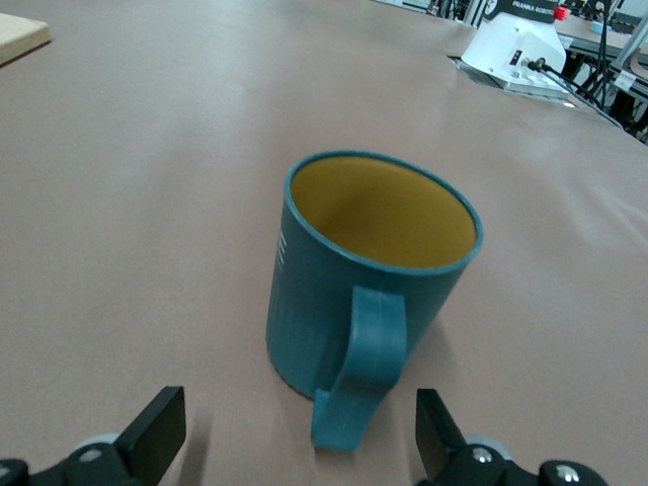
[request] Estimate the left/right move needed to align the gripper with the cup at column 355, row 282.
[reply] Right by 2.0 centimetres
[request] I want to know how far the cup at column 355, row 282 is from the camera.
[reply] 12.9 centimetres
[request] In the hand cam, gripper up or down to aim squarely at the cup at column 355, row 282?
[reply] Up
